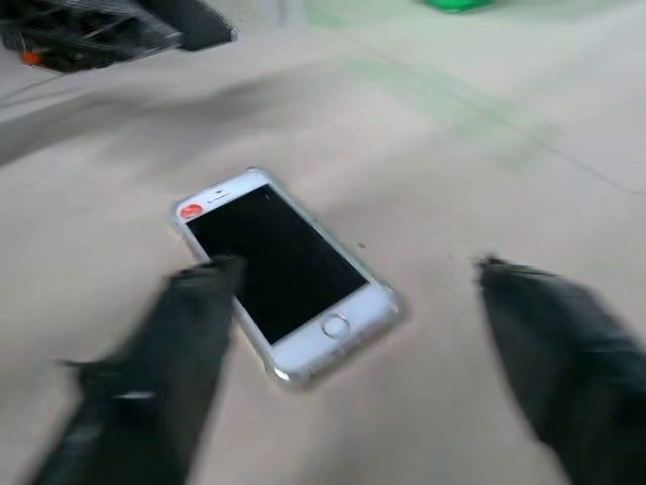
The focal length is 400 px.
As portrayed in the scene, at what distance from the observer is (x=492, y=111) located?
25.5cm

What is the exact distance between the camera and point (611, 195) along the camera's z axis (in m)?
0.193

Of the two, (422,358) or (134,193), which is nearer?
(422,358)

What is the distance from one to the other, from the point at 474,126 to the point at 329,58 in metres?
0.146

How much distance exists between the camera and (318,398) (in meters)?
0.140

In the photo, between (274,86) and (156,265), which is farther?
(274,86)

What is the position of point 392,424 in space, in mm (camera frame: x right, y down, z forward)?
(25, 61, 130)

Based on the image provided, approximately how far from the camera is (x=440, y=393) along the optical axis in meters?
0.135

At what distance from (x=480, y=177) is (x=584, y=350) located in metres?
0.166

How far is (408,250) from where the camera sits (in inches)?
7.17

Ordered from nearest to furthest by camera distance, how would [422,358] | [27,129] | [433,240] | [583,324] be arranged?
[583,324]
[422,358]
[433,240]
[27,129]

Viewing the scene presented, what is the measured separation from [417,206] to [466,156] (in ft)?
0.173

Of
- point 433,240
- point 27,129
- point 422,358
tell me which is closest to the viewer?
point 422,358

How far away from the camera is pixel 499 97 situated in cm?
26.5

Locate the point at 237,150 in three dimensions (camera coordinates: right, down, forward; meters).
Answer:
(-0.050, -0.057, 0.249)

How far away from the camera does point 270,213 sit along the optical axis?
20.3 cm

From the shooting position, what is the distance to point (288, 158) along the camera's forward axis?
0.786 feet

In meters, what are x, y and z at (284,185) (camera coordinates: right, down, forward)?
(-0.019, -0.031, 0.224)

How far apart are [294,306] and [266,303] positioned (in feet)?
0.038

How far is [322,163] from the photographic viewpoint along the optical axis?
0.763 feet

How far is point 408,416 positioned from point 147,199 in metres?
0.178

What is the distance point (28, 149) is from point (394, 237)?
0.249 m
